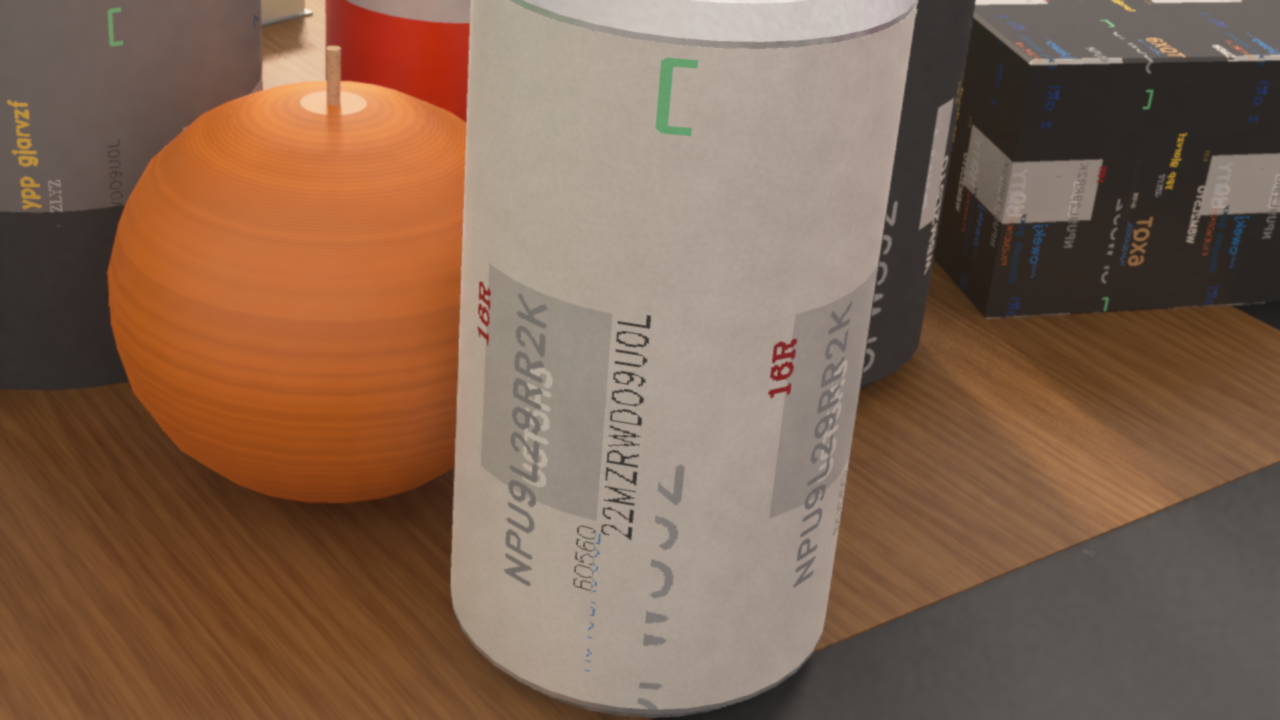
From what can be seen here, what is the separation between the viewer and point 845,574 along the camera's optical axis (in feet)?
1.171

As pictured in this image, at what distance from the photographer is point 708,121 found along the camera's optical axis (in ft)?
0.859

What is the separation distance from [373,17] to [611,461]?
158mm

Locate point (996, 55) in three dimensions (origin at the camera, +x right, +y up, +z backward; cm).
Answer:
(8.2, 7.0, -44.0)

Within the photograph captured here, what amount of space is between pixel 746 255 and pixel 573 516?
52 mm

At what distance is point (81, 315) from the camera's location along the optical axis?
0.387m

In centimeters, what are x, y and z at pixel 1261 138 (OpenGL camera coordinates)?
(14.5, 5.2, -44.9)

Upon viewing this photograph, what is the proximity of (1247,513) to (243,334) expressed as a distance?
203 millimetres

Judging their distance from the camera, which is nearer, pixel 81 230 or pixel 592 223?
pixel 592 223

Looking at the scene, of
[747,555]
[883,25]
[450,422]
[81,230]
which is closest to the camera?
[883,25]

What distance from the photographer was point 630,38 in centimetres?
25.8

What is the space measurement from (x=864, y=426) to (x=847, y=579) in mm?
58

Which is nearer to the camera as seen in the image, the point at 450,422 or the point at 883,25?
the point at 883,25

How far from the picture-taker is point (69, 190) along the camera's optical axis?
1.227ft

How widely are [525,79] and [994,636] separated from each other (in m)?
0.141

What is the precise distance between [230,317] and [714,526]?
0.090 m

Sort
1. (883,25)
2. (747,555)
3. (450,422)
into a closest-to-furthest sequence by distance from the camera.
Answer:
1. (883,25)
2. (747,555)
3. (450,422)

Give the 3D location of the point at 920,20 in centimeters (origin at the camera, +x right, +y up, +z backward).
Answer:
(5.4, 6.6, -37.1)

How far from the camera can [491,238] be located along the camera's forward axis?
287 mm

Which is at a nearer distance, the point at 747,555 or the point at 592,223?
the point at 592,223

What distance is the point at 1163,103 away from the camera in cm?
43.7

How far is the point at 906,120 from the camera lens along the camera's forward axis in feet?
1.250

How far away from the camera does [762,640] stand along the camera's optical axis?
311mm
